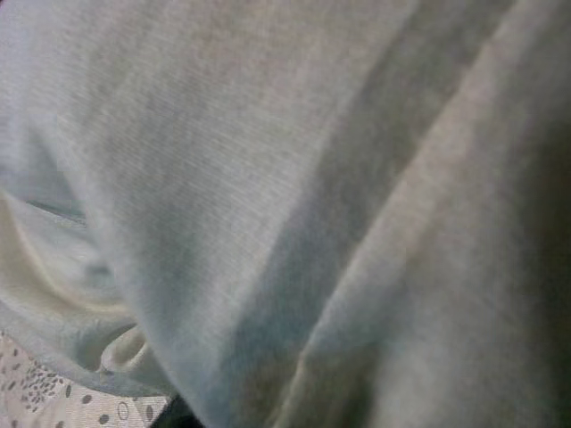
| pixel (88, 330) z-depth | 10cm |
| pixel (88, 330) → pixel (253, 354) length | 6cm |
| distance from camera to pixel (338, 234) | 6cm |
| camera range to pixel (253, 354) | 6cm |
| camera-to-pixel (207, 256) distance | 6cm |
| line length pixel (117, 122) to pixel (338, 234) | 4cm |
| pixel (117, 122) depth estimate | 6cm |
